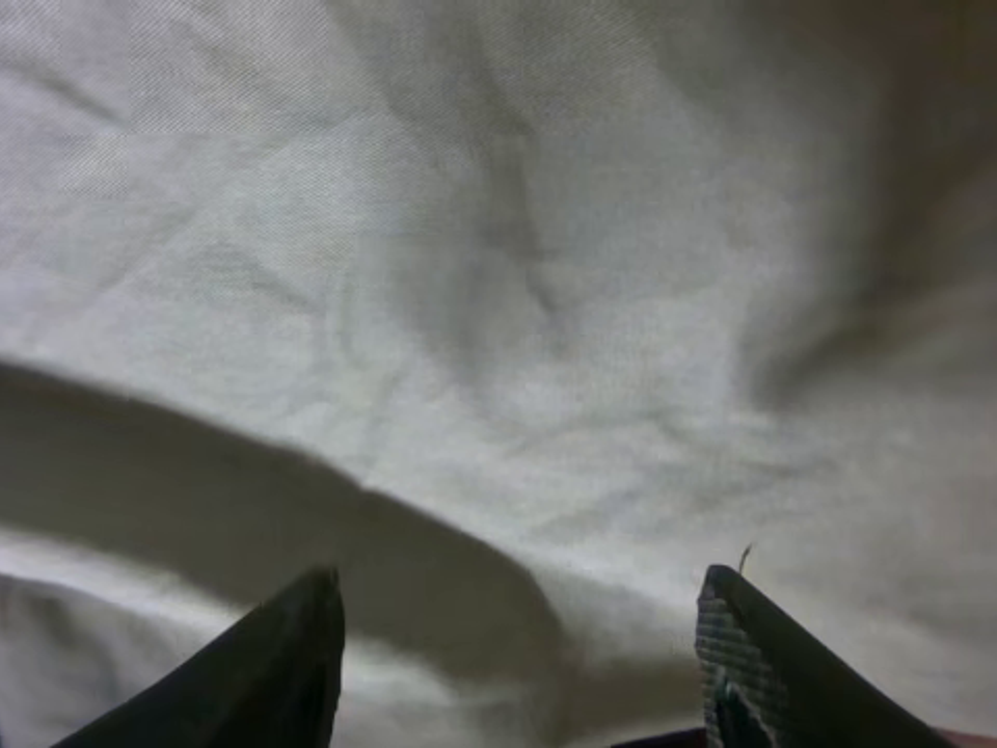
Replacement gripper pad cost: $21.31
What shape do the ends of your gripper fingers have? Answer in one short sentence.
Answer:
They taper to narrow, blunt tips.
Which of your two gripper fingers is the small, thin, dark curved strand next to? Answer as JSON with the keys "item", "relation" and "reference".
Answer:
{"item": "thin dark strand", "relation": "next to", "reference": "right gripper finger"}
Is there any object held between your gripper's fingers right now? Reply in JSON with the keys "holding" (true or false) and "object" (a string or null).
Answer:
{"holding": false, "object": null}
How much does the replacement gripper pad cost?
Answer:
$21.31
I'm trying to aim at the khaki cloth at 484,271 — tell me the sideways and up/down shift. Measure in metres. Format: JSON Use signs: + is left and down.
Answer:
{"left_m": 0.006, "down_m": -0.042}
